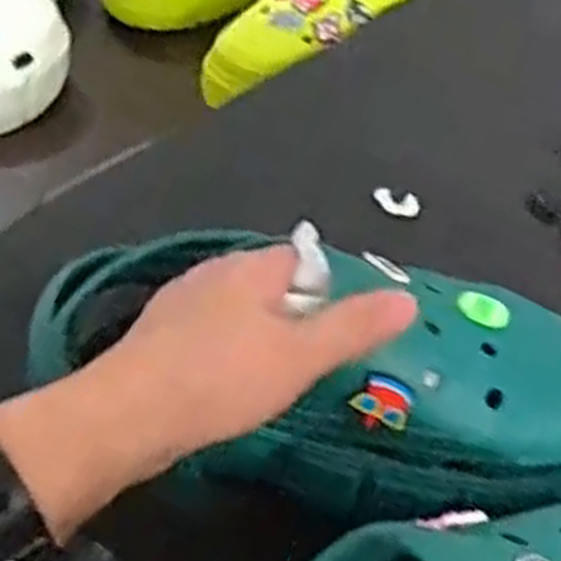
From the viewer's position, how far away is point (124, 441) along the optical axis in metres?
0.33

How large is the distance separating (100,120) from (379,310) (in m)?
0.47

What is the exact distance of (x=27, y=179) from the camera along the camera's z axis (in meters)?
0.74

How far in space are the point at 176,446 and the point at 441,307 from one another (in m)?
0.14

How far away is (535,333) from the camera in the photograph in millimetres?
415

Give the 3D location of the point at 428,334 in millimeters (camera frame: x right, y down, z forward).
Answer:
(63, 23, 398)

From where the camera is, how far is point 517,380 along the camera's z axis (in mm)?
399

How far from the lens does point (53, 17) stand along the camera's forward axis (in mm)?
766

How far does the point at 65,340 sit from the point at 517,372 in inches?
7.62

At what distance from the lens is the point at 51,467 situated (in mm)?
315

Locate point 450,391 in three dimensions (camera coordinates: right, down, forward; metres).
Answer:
(0.070, 0.045, 0.388)

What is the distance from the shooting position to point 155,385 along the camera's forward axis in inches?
13.19

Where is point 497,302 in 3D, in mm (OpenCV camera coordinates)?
(98, 9, 421)

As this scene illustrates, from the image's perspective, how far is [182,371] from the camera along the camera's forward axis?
0.34 m

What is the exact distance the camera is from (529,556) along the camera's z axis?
0.33 metres
